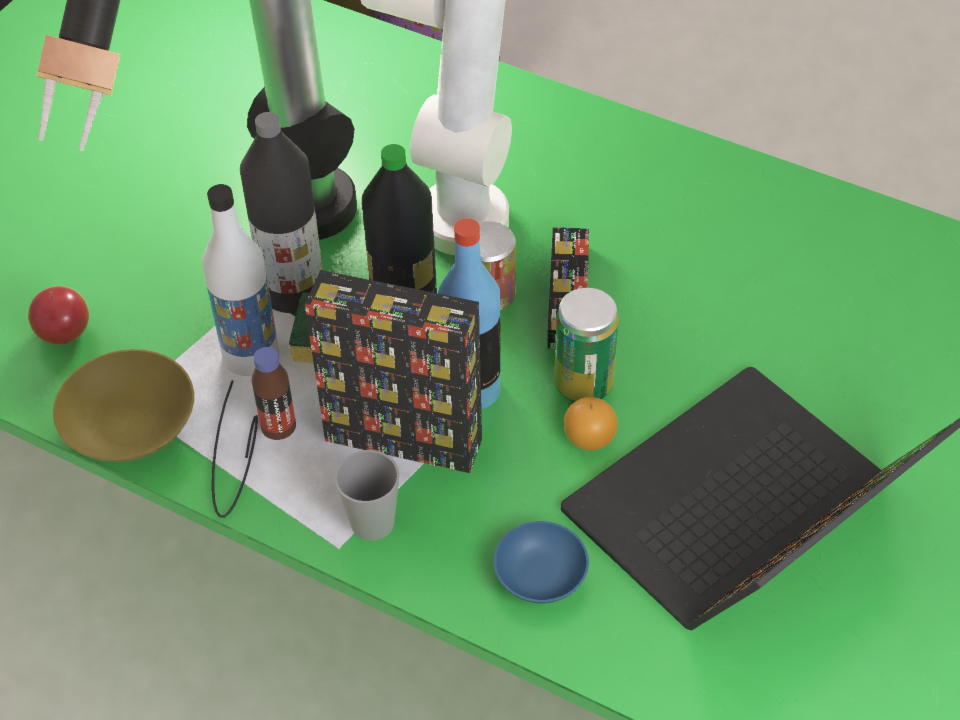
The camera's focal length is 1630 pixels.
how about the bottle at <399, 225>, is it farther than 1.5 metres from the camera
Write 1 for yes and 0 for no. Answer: 1
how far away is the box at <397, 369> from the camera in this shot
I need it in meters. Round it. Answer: 1.9 metres
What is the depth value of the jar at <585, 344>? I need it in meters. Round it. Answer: 2.0 metres
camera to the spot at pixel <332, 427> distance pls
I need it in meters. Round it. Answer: 2.1 metres
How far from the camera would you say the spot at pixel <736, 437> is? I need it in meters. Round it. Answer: 2.1 metres
